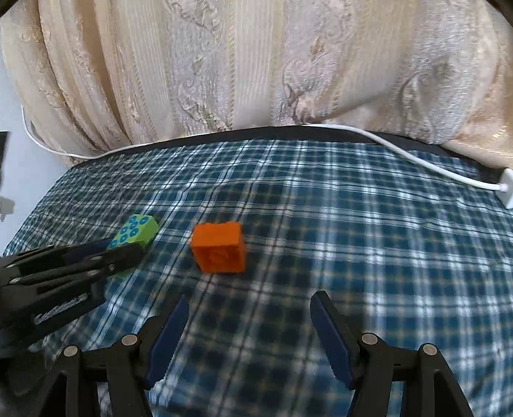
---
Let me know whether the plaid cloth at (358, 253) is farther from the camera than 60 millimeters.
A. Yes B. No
A
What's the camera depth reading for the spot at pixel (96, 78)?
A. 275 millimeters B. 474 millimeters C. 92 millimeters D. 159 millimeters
A
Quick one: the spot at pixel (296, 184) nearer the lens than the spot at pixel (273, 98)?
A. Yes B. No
A
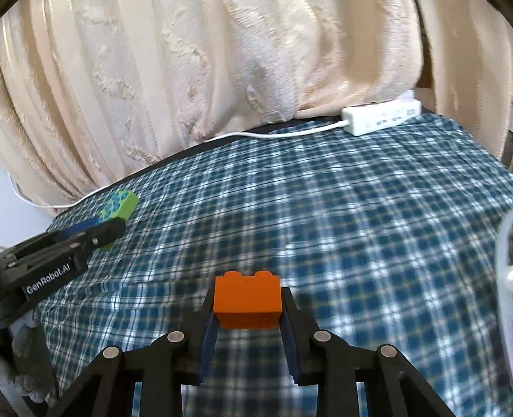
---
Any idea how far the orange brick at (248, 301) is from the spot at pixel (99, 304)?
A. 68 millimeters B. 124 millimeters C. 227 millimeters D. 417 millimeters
C
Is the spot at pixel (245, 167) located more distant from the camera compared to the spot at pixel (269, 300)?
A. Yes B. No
A
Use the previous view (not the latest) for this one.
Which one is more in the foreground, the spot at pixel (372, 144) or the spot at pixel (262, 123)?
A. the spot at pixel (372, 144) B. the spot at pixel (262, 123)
A
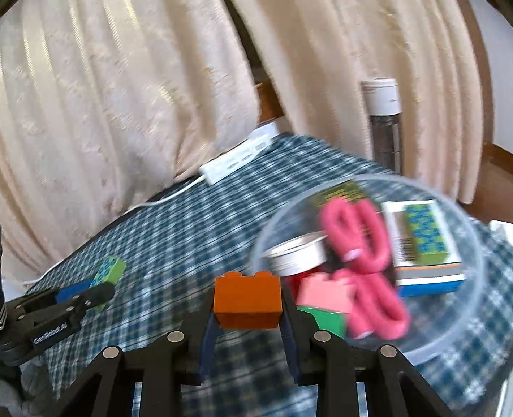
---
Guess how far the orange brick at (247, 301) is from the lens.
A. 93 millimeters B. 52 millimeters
A
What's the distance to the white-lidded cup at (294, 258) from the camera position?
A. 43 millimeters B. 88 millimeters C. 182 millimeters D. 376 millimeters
C
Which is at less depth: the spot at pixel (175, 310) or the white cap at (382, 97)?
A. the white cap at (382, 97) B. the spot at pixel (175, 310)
B
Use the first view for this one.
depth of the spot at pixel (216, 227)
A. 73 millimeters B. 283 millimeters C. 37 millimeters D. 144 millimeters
D
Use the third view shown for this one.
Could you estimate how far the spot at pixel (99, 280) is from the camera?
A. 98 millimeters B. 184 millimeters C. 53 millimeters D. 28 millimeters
B
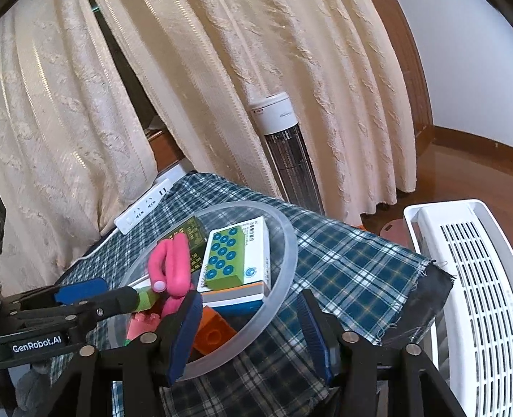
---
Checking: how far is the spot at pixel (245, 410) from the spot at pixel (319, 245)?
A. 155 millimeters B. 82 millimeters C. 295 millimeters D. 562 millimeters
A
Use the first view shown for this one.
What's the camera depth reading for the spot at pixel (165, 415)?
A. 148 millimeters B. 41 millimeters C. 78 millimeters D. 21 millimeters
C
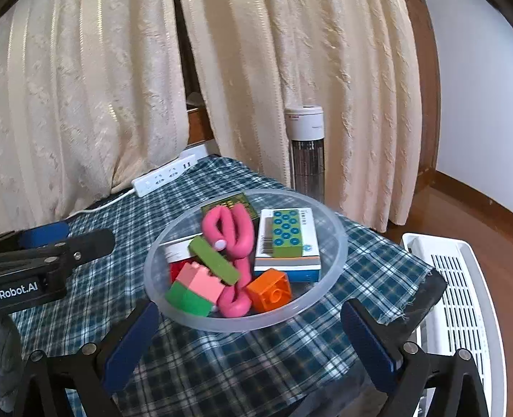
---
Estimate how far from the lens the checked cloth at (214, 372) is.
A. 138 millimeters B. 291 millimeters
A
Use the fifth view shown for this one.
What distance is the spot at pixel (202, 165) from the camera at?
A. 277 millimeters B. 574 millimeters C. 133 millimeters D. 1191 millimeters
B
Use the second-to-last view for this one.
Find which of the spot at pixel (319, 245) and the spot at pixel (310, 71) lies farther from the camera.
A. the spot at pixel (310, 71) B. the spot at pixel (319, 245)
A
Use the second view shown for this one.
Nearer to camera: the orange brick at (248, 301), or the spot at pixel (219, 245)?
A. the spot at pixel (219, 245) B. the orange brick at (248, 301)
B
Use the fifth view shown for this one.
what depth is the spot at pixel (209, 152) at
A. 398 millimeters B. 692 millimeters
B
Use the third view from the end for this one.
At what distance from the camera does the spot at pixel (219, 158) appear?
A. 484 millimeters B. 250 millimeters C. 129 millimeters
A
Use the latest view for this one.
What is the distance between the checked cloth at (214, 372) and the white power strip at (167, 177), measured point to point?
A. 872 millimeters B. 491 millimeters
B
